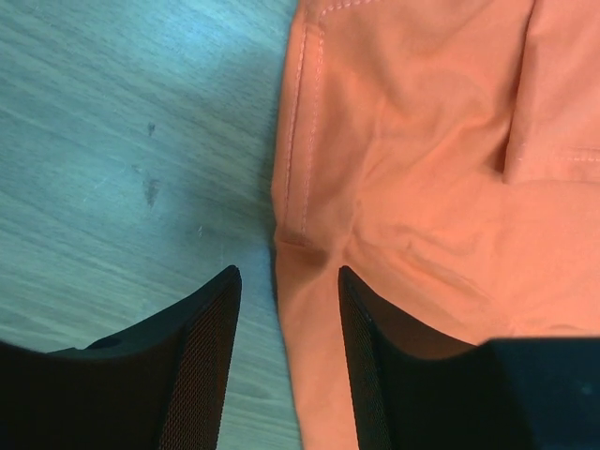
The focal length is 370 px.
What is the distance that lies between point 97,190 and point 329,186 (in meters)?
0.098

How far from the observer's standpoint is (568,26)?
160 millimetres

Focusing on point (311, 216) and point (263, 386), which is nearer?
point (311, 216)

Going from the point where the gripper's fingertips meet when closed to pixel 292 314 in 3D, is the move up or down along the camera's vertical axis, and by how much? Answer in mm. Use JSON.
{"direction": "down", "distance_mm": 26}

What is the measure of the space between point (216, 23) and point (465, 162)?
0.126 metres

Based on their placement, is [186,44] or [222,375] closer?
[222,375]

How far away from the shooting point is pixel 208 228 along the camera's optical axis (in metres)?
0.166

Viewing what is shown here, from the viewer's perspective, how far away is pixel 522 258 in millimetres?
204

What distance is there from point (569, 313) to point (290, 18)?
0.234 meters

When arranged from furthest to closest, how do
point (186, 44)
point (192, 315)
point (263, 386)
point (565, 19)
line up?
point (263, 386) > point (565, 19) > point (186, 44) > point (192, 315)

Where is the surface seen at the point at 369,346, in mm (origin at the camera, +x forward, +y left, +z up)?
(83, -15, -26)

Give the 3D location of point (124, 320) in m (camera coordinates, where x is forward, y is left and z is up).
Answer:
(0.174, 0.085, -0.043)

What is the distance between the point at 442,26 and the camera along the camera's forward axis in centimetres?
15.0

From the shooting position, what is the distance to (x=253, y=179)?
0.162 metres

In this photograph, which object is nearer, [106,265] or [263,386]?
[106,265]

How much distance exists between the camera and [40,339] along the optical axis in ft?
0.558

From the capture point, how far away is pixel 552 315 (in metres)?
0.225

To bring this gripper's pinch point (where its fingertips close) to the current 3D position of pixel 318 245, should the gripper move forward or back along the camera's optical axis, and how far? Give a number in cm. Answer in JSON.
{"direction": "forward", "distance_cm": 2.2}

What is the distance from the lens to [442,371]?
0.044 metres

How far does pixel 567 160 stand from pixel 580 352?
0.193 meters

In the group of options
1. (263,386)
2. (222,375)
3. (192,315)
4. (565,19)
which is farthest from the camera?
(263,386)

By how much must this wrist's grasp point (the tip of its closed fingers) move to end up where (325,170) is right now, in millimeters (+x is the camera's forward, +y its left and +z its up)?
(13, -16, 43)

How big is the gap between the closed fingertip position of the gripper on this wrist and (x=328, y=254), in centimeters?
3.1

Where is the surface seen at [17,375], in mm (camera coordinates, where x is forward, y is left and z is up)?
(39, 30, -15)

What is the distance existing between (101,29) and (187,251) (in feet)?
0.304

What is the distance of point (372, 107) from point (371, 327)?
0.105 metres

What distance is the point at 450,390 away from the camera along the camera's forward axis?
0.046m
